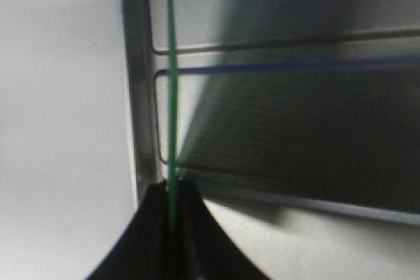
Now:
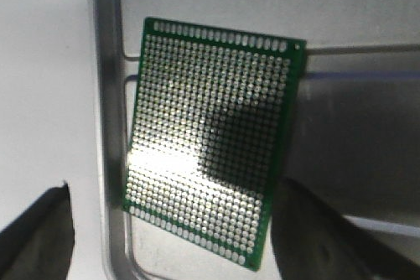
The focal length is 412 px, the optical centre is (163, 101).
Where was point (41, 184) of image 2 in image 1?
[74, 182]
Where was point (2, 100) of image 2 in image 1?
[33, 99]
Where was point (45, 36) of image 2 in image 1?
[74, 34]
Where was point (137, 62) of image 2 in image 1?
[165, 56]
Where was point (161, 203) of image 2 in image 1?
hidden
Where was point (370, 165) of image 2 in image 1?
out of view
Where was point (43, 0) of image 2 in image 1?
out of view
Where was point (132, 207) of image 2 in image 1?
hidden
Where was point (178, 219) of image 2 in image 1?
hidden
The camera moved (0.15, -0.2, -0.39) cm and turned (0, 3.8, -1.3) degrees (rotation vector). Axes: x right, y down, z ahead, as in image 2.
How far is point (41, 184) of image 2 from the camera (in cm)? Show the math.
In image 1: (74, 182)
Lens distortion: small
With the camera's turn undone = (74, 182) rotated by (0, -3.8, 1.3) degrees = (43, 181)
Parallax in y = 181 - 184 = -3 px, too small to triangulate
Depth by eye ≈ 20.4 cm
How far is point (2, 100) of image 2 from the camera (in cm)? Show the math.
In image 1: (33, 99)
Lens distortion: small
With the camera's turn undone = (33, 99) rotated by (0, -3.8, 1.3) degrees = (2, 96)
Parallax in y = 96 - 100 = -4 px, too small to triangulate
Depth by eye ≈ 21.3 cm
